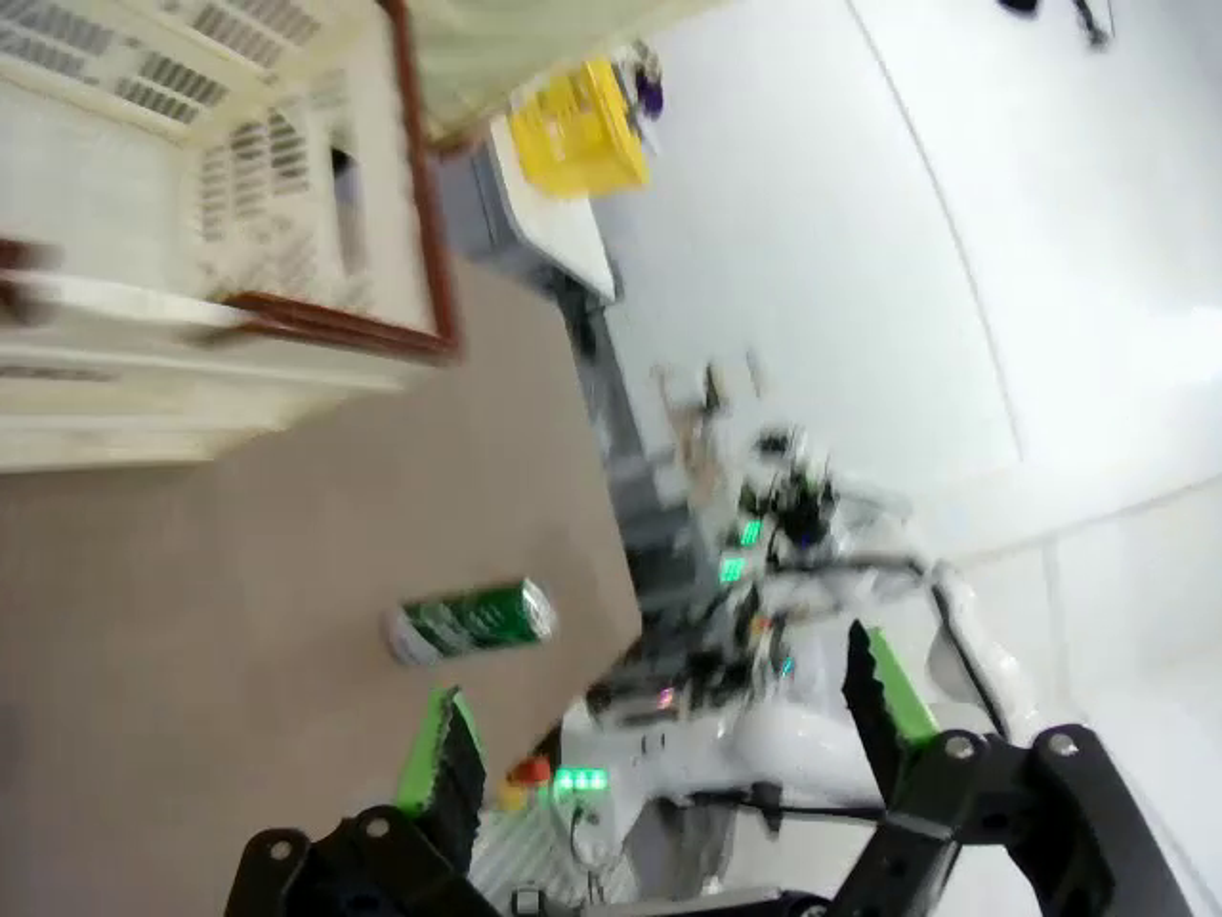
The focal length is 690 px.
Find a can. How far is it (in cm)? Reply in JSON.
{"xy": [499, 616], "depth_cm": 50.5}
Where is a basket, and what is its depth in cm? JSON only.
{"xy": [579, 148], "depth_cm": 117.8}
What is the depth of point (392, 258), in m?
0.337
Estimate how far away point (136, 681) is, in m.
0.302
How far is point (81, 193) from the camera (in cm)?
29.9
